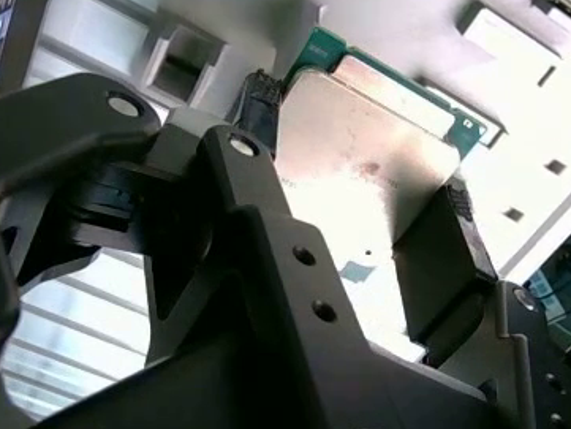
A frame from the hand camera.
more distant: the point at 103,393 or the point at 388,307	point at 388,307
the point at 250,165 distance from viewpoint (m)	0.109
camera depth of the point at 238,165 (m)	0.107
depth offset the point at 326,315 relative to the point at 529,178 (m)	-0.309
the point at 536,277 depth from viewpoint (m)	1.403
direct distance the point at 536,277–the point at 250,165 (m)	1.426
